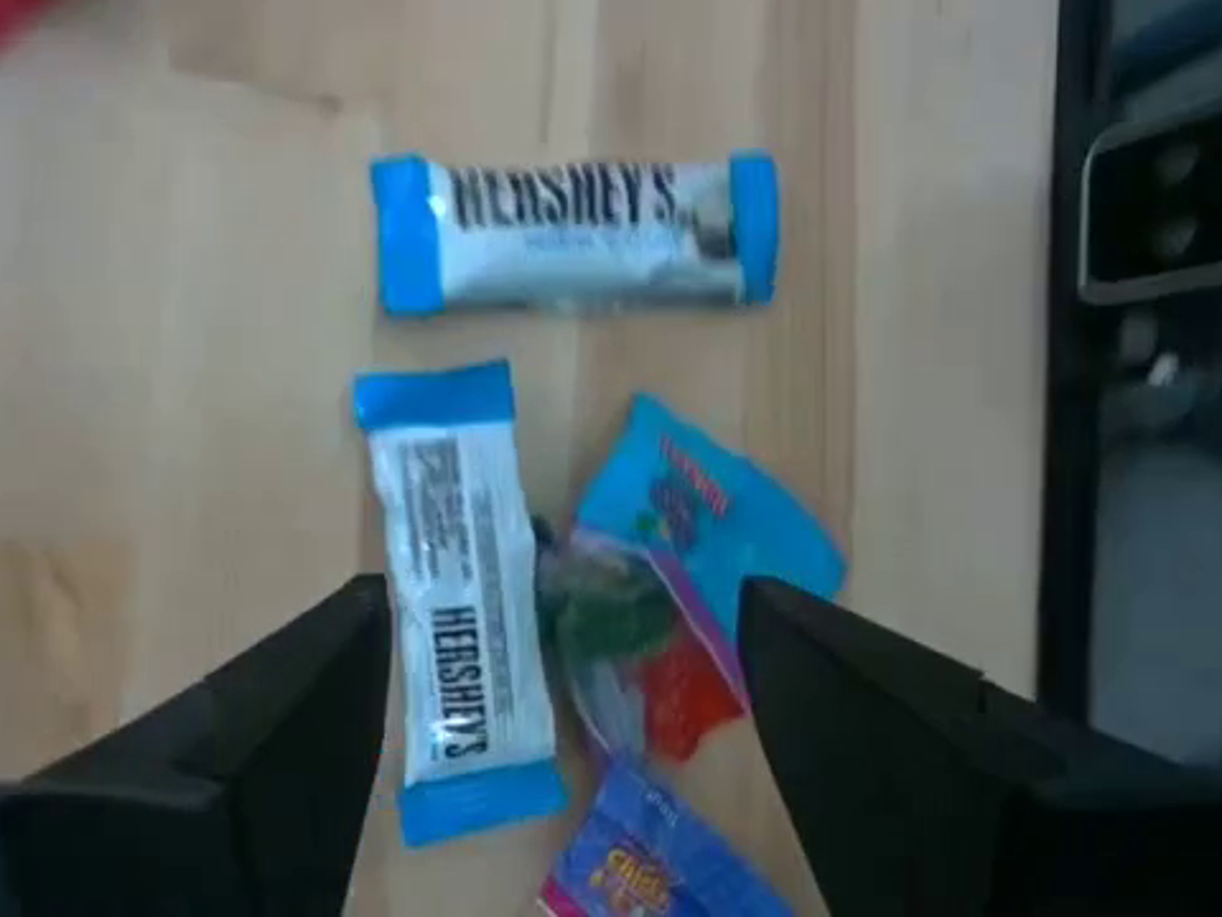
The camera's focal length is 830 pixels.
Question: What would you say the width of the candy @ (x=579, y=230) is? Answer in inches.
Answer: ~1.2in.

